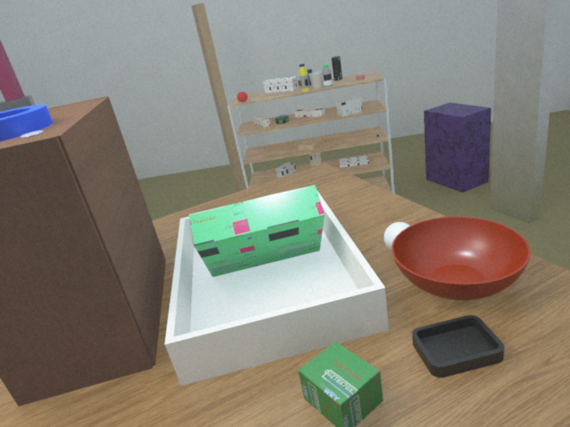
- Depth estimate for the bowl at x=461, y=256, please. (Unit: cm) Tell me briefly.
- About 71.6 centimeters from the camera.
- what depth is the box at x=258, y=230 at
(Unit: cm) Tell me briefly.
- Close to 67.3 centimeters.
- is point x=40, y=210 further away than 32 centimeters from cam
True or false?
- True
- Can you tell how far point x=375, y=372 is from the camera (cm)? Tell me briefly.
- 47.7 centimeters or so.
- which one closer to camera, point x=347, y=257 or point x=149, y=371? Tell me briefly.
- Point x=149, y=371 is in front.
- So how far away from us is the tray at x=457, y=346 in this picture (cm)? Tell me briefly.
- The camera is 55.1 centimeters from the tray at x=457, y=346.
- Can you tell how far point x=349, y=179 is from the camera (cm)? Tell me briefly.
- Somewhere near 113.4 centimeters.
